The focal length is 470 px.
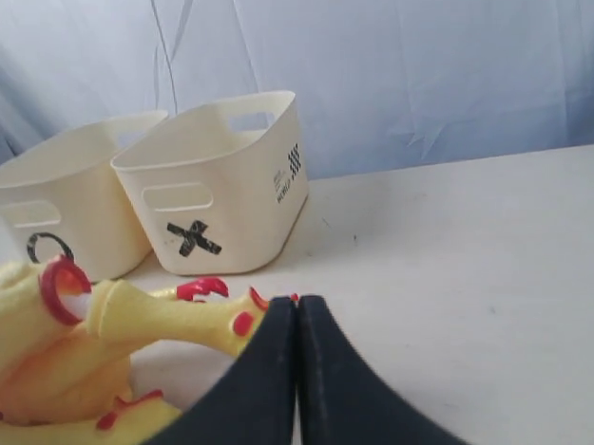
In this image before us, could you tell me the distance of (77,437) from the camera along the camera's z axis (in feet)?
1.10

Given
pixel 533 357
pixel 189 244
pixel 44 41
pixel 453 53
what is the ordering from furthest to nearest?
pixel 44 41 > pixel 453 53 > pixel 189 244 > pixel 533 357

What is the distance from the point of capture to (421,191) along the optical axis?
2.033 ft

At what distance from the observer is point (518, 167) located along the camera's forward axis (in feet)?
2.03

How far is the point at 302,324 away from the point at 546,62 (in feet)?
2.46

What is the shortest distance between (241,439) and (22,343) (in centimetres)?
31.1

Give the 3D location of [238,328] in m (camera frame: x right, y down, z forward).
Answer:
(-0.039, 0.071, 0.315)

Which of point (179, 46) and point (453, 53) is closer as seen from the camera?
point (453, 53)

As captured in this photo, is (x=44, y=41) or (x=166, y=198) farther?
(x=44, y=41)

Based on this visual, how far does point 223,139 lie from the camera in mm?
719

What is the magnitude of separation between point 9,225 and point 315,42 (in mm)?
504

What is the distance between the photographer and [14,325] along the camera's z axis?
0.31m

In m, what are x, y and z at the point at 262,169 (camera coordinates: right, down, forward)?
(-0.037, -0.058, 0.505)

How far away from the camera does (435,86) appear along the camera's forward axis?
749 millimetres

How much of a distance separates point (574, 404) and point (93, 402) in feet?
1.11

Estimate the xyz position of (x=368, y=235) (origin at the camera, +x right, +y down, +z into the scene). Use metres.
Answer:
(0.084, 0.016, 0.554)

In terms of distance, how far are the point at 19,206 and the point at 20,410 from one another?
0.909 feet

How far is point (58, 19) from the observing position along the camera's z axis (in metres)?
0.82

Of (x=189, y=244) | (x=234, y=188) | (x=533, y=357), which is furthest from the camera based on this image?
(x=189, y=244)

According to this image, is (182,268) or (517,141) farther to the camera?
(517,141)

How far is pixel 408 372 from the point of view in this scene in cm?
37.0

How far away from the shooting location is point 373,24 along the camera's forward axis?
714mm

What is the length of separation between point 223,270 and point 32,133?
770mm
